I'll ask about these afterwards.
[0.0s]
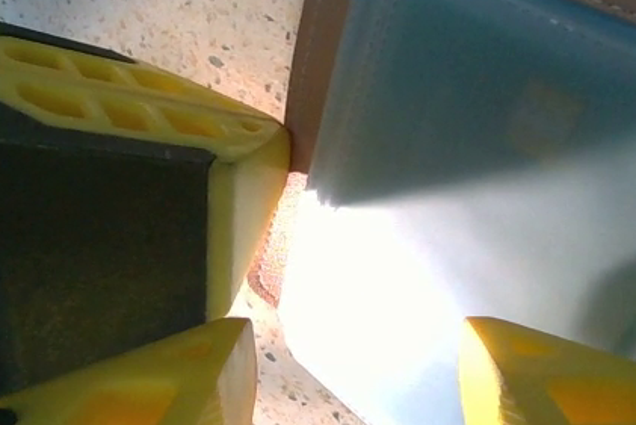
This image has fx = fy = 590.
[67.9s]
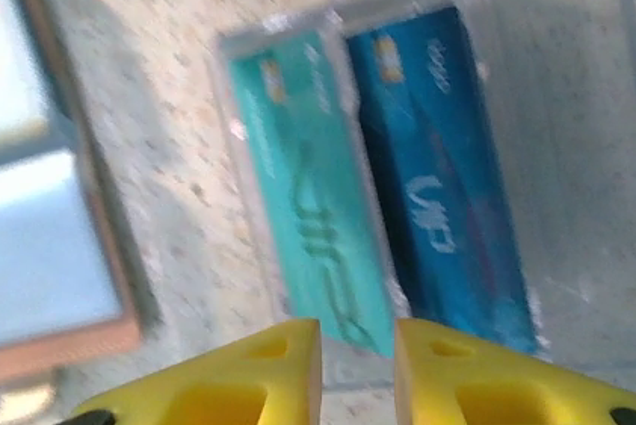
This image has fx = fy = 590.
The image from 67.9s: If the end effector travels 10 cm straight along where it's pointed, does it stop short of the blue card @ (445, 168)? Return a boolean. False
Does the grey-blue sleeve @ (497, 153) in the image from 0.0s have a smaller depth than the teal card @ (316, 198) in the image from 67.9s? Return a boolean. True
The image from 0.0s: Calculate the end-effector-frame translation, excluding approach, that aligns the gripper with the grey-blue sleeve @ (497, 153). 2.1 cm right, 2.9 cm up
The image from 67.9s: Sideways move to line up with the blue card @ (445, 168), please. 2.3 cm right
